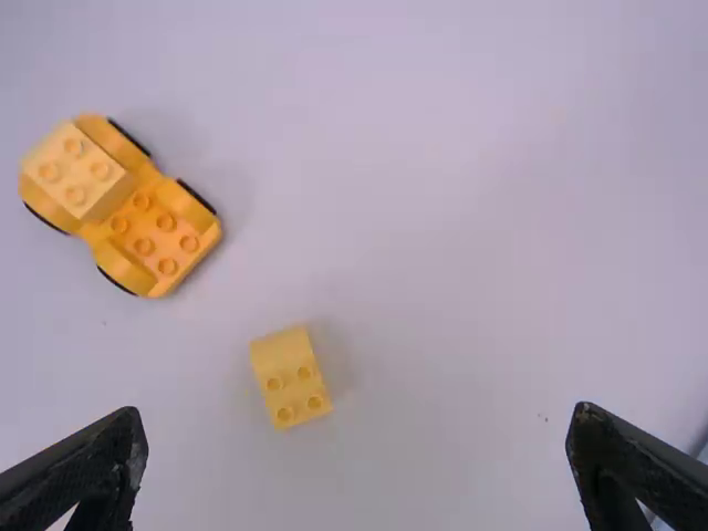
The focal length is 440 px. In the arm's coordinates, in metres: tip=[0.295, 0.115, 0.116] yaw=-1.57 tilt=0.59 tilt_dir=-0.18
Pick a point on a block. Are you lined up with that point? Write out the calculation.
Block: pixel (283, 360)
Where the gripper would land: (328, 365)
Error right in the image ≈ -0.023 m
Error up in the image ≈ 0.006 m
Image right, in the arm's axes = (cos(yaw), sin(yaw)) = (cos(-1.57), sin(-1.57)) = (0.001, -1.000)
Image up, in the arm's axes = (-sin(yaw), cos(yaw)) = (1.000, 0.001)
Move = error right × image right + error up × image up = -0.023 × (0.001, -1.000) + 0.006 × (1.000, 0.001) = (0.006, 0.023) m
Goal = tip + move = (0.295, 0.115) + (0.006, 0.023) = (0.301, 0.138) m
Distance to move = √(0.006² + 0.023²) = 0.024 m
Lined up (within 0.02 m)? 0.024 ≥ 0.02, so no
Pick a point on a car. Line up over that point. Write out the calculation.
Car: pixel (92, 183)
Where the gripper would land: (328, 365)
Error right in the image ≈ -0.112 m
Error up in the image ≈ 0.090 m
Image right, in the arm's axes = (cos(yaw), sin(yaw)) = (cos(-1.57), sin(-1.57)) = (0.001, -1.000)
Image up, in the arm's axes = (-sin(yaw), cos(yaw)) = (1.000, 0.001)
Move = error right × image right + error up × image up = -0.112 × (0.001, -1.000) + 0.090 × (1.000, 0.001) = (0.090, 0.112) m
Goal = tip + move = (0.295, 0.115) + (0.090, 0.112) = (0.385, 0.227) m
Distance to move = √(0.090² + 0.112²) = 0.144 m
Lined up already (within 0.02 m)? 0.144 ≥ 0.02, so no
